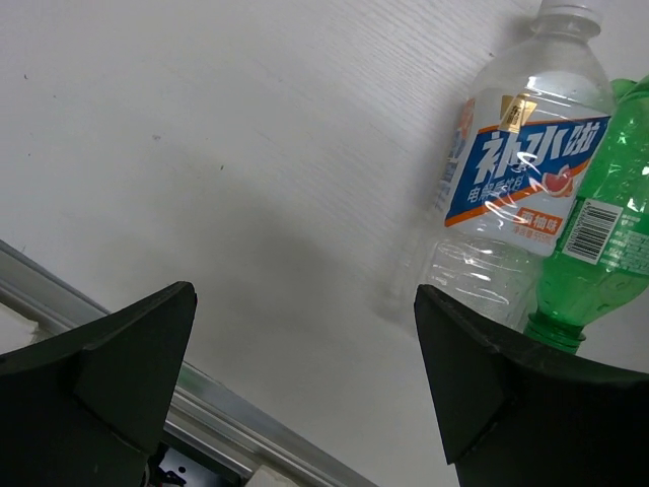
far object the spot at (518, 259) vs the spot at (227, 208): The spot at (227, 208).
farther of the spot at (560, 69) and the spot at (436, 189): The spot at (436, 189).
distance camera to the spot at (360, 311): 28.3 cm.
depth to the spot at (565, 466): 6.3 cm.
